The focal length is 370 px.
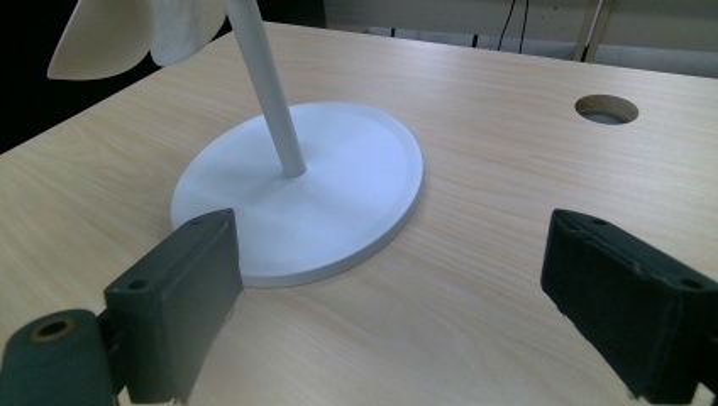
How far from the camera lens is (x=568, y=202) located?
0.850ft

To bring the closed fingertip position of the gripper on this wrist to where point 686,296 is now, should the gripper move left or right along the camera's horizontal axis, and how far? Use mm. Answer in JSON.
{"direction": "right", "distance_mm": 44}

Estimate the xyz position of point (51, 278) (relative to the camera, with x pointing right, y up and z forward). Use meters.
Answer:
(-0.230, -0.057, 0.273)

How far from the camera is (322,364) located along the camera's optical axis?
0.20 m

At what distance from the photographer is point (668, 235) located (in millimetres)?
229

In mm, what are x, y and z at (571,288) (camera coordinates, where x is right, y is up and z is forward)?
(49, -20, 84)

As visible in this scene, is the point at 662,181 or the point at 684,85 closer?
the point at 662,181

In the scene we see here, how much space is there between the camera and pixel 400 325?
0.693 ft

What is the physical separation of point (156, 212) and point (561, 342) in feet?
1.01

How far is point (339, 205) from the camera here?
0.27 meters

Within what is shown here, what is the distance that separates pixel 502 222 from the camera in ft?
0.83

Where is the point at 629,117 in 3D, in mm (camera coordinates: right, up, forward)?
(241, 76, 326)

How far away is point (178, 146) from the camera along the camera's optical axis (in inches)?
14.93

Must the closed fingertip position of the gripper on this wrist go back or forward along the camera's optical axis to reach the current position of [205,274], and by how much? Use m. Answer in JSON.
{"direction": "back", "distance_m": 0.039}

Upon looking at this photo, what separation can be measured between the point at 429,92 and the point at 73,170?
14.83 inches

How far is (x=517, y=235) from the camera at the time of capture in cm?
24.4

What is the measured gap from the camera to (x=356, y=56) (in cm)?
47.3

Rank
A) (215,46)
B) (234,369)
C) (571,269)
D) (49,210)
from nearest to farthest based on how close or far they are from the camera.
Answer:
(571,269) → (234,369) → (49,210) → (215,46)

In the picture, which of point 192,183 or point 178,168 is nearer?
point 192,183

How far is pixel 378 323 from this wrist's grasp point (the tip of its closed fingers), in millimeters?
120

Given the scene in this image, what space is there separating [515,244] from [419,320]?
8.4cm

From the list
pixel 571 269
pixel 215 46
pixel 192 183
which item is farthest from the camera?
pixel 215 46

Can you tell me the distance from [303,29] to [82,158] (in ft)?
1.16

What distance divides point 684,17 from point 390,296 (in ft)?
4.53

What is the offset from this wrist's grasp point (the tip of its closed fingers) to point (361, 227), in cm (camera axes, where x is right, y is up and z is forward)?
(-0.7, -1.1, 13.9)

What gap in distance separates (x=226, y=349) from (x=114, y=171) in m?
0.25

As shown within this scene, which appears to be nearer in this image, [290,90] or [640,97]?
[640,97]
